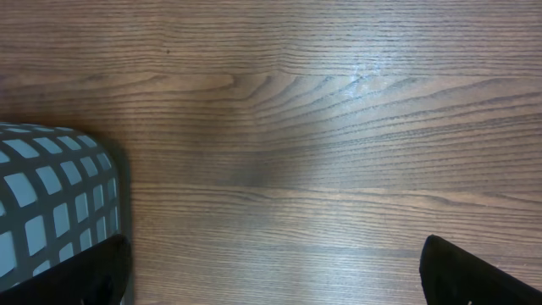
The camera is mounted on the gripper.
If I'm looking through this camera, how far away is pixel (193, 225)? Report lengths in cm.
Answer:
33.0 cm
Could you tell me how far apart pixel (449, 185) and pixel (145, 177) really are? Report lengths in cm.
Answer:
34.2 cm
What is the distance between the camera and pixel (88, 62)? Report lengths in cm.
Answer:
29.9 cm
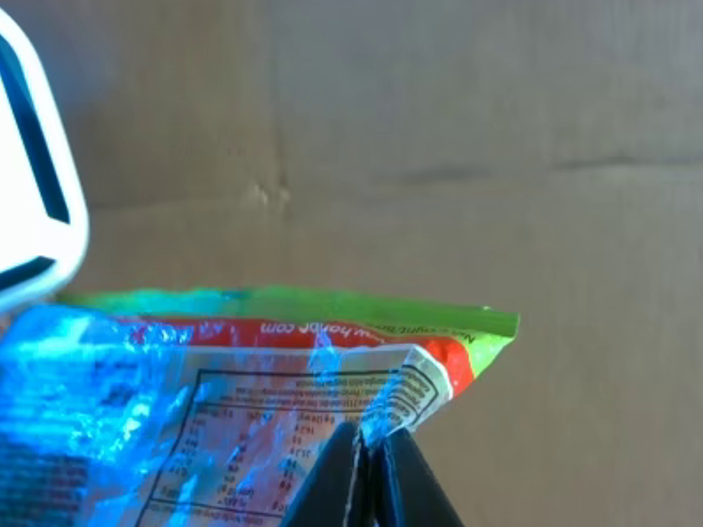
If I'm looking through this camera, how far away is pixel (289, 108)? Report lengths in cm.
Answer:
21.6 cm
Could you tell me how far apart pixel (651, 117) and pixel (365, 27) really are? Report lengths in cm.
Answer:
10.1 cm
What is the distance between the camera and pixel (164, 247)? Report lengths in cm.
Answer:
26.5 cm
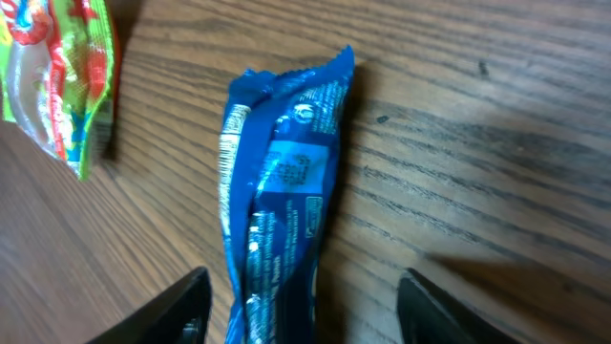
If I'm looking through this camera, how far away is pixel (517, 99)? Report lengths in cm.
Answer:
9.4 cm
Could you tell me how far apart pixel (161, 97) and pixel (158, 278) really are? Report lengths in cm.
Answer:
11.2 cm
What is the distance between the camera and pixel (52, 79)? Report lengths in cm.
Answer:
19.9 cm
